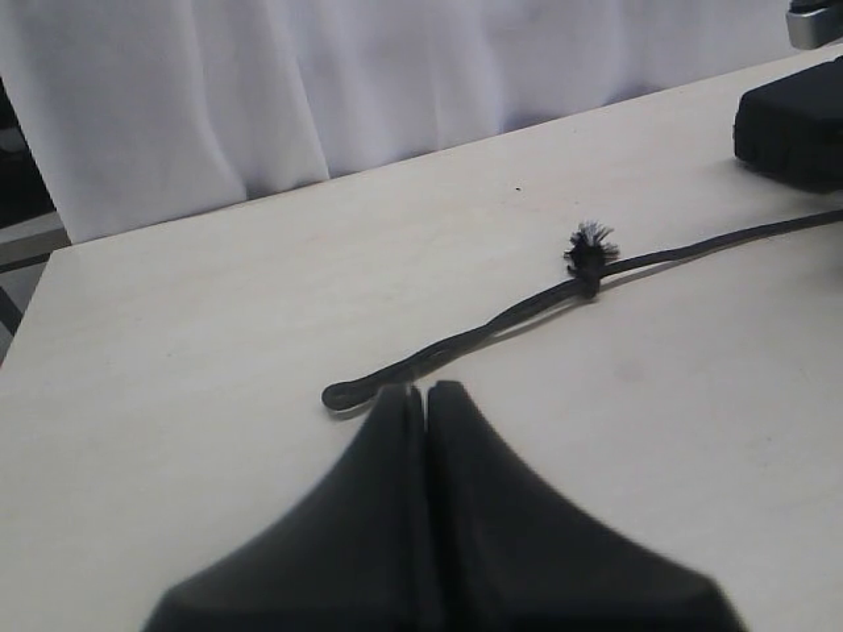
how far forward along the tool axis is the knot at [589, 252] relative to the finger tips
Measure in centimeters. About 33.3 centimeters along the axis.
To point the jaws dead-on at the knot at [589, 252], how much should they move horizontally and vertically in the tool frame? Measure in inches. Move the gripper 4.6 inches right and 2.6 inches down.
